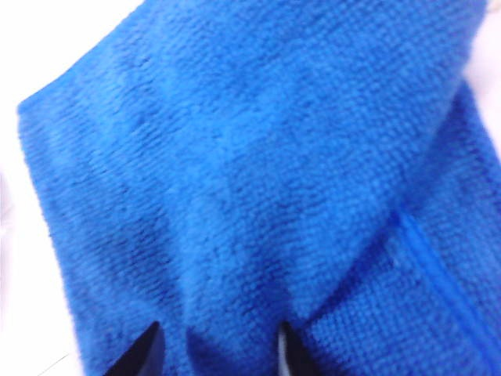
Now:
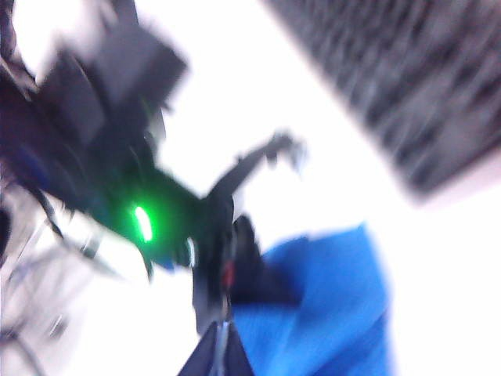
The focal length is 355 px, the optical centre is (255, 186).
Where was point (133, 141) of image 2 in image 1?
out of view
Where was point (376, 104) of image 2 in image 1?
out of view
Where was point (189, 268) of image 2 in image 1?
moved
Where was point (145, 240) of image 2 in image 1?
out of view
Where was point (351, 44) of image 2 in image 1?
out of view
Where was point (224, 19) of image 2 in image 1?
out of view
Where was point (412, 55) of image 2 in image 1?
out of view
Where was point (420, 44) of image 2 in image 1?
out of view
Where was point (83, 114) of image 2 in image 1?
out of view
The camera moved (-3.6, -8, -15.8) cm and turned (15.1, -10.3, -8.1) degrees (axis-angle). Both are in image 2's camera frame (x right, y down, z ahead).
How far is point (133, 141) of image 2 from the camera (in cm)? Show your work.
In image 1: out of view, so can't triangulate
Estimated depth ≈ 20.0 cm
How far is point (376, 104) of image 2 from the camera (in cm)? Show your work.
In image 1: out of view, so can't triangulate
Estimated depth ≈ 28.7 cm
